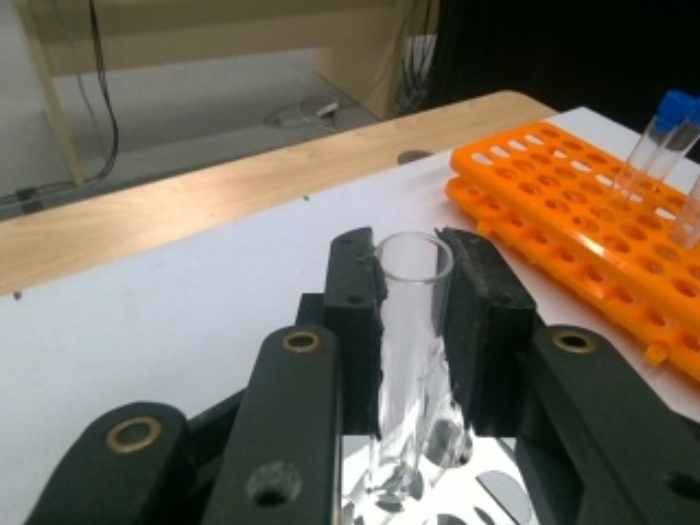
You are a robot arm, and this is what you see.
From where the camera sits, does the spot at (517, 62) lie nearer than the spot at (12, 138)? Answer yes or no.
Yes
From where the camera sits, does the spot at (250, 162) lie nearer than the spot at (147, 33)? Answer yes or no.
Yes
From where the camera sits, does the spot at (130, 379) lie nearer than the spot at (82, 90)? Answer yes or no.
Yes
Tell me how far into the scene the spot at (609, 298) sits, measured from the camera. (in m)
0.30 m
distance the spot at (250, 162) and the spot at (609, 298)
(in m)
0.32 m
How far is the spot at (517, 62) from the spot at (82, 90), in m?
1.22 m
